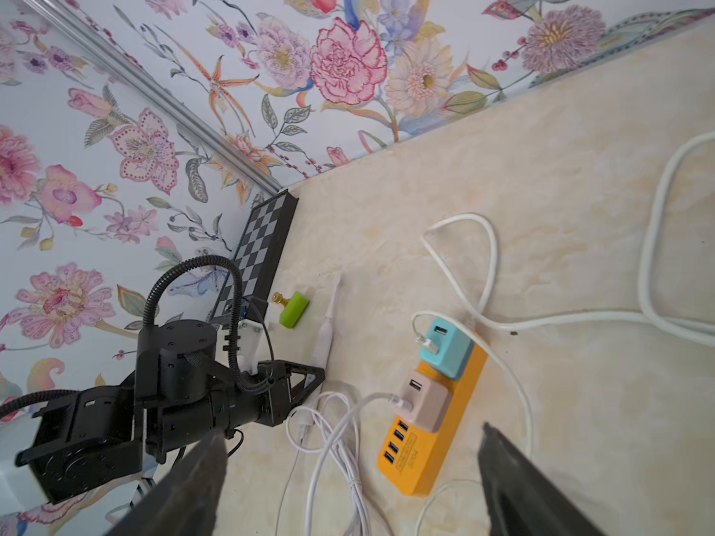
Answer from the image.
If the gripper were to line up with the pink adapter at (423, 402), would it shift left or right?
Hmm, right.
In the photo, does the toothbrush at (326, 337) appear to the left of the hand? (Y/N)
Y
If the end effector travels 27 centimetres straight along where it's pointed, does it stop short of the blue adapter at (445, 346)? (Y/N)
N
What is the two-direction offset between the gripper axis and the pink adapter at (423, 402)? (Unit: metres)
Go 0.061 metres right and 0.132 metres down.
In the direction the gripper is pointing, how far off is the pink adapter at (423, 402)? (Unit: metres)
Looks like 0.138 metres.
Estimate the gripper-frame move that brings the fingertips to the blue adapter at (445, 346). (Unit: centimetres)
You'd move 8.3 centimetres right, 9.7 centimetres down and 16.6 centimetres forward.
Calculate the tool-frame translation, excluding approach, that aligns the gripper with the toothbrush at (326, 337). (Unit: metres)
In the gripper's own frame, pointing the fingers straight at the toothbrush at (326, 337) calls for a shift of 0.045 metres left and 0.222 metres down.
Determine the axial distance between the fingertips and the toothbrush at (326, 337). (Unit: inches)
13.4 inches forward.
